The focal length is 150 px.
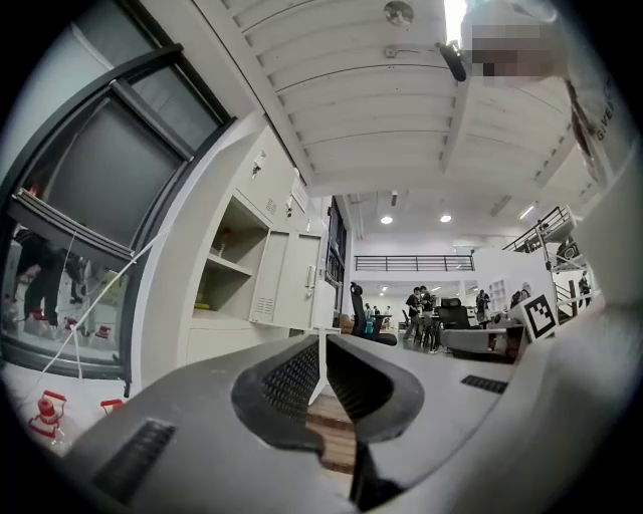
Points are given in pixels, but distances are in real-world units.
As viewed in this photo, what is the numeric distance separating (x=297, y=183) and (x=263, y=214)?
0.445m

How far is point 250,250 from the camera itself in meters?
0.711

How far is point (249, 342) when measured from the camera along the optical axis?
54.3cm

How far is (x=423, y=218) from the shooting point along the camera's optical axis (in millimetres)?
5124

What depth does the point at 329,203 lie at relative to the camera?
3.322 meters

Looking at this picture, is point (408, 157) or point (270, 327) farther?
point (408, 157)

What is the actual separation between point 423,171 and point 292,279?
2232 millimetres

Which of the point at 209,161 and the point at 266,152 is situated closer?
the point at 266,152

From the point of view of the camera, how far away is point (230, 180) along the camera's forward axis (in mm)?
471

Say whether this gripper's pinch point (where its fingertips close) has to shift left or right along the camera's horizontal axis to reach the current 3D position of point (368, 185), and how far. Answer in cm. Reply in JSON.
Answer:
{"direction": "right", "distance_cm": 60.6}

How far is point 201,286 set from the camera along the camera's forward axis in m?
0.712

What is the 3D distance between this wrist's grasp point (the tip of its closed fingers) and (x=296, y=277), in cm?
54.5

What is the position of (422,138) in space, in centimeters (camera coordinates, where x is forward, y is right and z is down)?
(133.8, 118.1, -141.4)

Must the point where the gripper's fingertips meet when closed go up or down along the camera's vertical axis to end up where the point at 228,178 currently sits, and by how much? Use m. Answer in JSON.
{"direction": "up", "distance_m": 0.352}

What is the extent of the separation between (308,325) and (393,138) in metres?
2.107

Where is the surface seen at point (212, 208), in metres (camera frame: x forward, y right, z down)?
(0.437, -0.376, -0.165)

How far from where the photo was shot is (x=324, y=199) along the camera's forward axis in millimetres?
2993

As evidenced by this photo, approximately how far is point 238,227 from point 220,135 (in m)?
1.066

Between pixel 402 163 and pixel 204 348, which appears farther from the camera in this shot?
pixel 402 163

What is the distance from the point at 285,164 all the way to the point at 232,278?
71.1 centimetres

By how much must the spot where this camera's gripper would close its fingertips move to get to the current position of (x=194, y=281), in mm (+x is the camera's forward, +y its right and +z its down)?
(245, -375, 18)

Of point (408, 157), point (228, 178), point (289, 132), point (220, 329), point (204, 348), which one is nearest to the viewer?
point (204, 348)

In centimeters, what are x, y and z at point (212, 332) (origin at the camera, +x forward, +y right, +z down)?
(39.7, -35.8, 24.7)

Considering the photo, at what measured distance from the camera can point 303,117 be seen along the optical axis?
1.359m

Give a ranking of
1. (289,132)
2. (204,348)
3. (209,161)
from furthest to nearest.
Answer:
(289,132)
(209,161)
(204,348)

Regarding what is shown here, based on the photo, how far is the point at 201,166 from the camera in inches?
30.11

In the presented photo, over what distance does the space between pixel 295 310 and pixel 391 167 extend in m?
2.209
